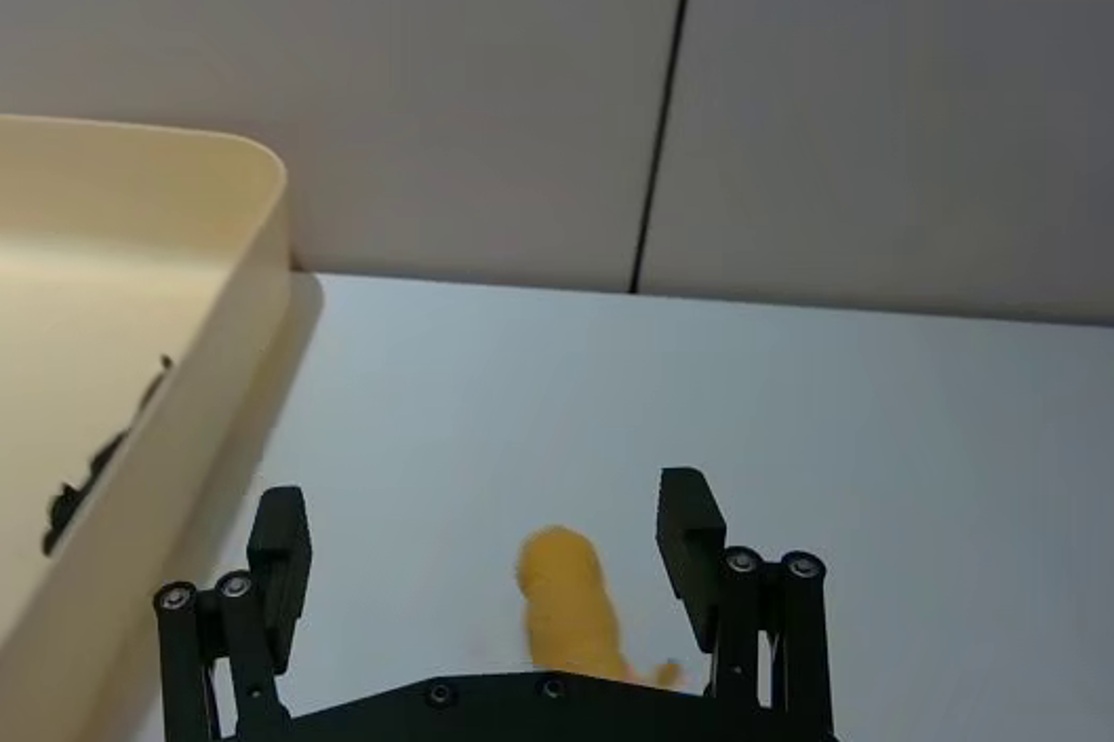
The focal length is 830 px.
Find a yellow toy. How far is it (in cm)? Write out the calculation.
Location: (571, 608)
Endpoints: (533, 660), (612, 604)
Size in the image = sqrt((612 - 533)^2 + (660 - 604)^2) = 97 px
True size: about 2.8 cm
Distance = focal length * true size / size in the image = 830 * 2.8 / 97 = 24.0 cm
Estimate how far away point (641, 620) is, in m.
0.295
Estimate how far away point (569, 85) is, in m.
0.375
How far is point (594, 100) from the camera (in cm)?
37.9
